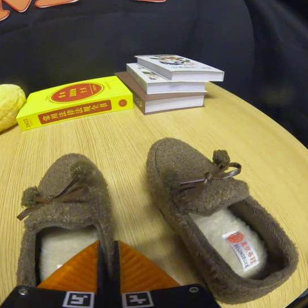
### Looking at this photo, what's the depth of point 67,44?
46.5 centimeters

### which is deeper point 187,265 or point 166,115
Point 166,115

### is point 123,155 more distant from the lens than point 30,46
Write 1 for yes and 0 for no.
0

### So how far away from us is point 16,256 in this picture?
13.5 centimeters

